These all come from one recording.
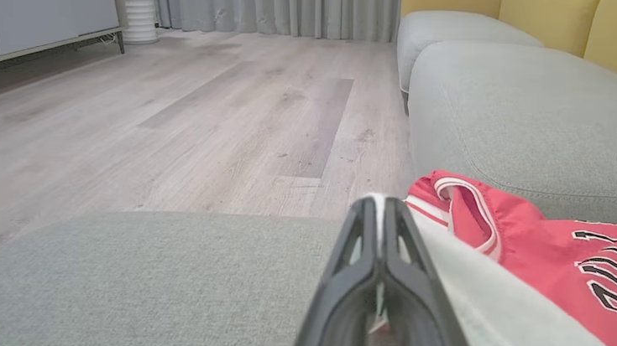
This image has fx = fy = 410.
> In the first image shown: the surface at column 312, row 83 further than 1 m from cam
Yes.
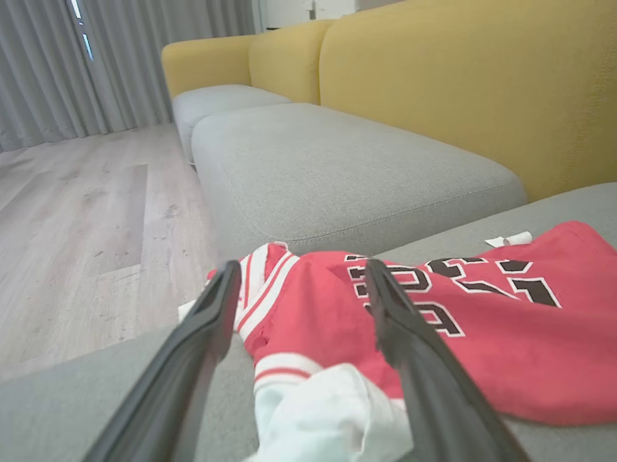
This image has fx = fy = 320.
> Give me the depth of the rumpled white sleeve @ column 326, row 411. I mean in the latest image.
0.15 m.
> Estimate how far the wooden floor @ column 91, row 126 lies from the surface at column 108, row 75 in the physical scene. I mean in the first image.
0.75 m.
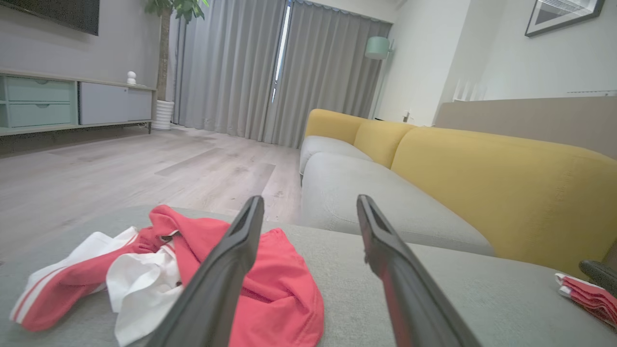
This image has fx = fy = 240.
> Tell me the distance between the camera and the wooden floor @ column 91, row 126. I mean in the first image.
1.62 m.
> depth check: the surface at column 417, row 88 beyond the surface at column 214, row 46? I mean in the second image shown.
No.
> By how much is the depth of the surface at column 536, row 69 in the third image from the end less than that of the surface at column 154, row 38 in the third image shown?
1.80 m.
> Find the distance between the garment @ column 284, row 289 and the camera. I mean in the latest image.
0.27 m.
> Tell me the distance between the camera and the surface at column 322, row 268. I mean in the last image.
0.34 m.
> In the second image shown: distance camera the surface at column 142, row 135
2.71 m.
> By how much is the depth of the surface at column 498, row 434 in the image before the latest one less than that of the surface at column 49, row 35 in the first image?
2.09 m.
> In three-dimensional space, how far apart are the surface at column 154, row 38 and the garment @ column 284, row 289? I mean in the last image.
3.59 m.
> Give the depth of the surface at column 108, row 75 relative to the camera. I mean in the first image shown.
2.26 m.
